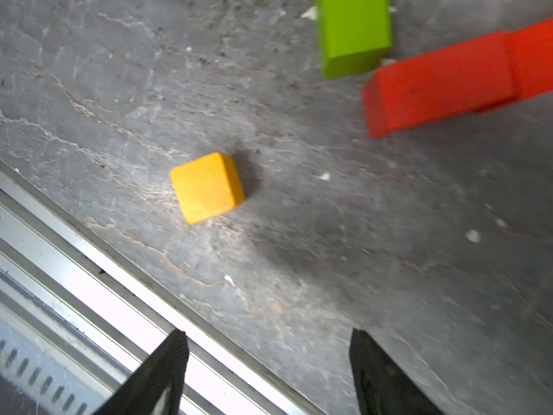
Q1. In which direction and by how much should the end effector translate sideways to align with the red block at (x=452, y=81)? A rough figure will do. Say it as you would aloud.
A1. Three inches to the right

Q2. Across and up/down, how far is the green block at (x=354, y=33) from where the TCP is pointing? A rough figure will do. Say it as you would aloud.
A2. One inch to the right; four inches up

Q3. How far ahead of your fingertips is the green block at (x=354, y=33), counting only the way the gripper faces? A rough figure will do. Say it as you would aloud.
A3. Three inches

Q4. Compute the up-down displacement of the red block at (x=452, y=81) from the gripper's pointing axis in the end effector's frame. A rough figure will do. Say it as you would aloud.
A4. Three inches up

